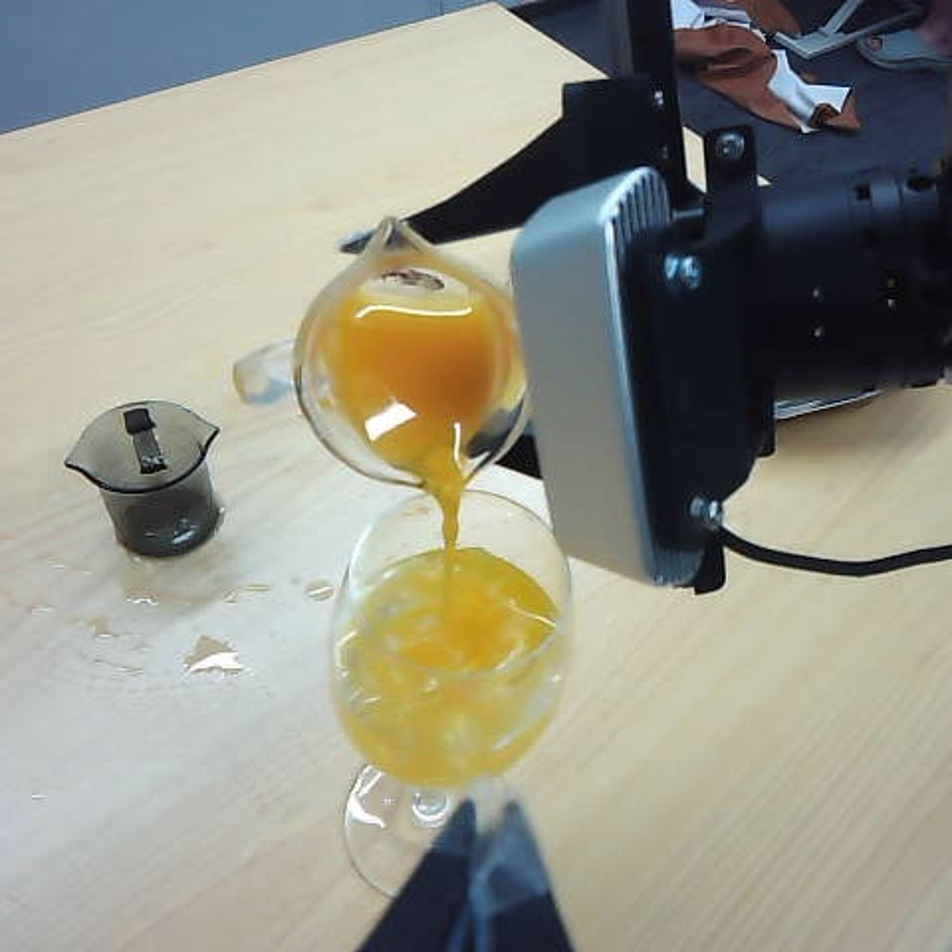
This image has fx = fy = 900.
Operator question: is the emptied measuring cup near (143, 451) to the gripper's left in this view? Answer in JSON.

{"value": true}

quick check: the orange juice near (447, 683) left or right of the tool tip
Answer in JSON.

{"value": "left"}

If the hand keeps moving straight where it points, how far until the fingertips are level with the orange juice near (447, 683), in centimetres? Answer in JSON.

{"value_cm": 13.8}

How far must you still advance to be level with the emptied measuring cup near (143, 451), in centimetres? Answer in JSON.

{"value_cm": 35.0}

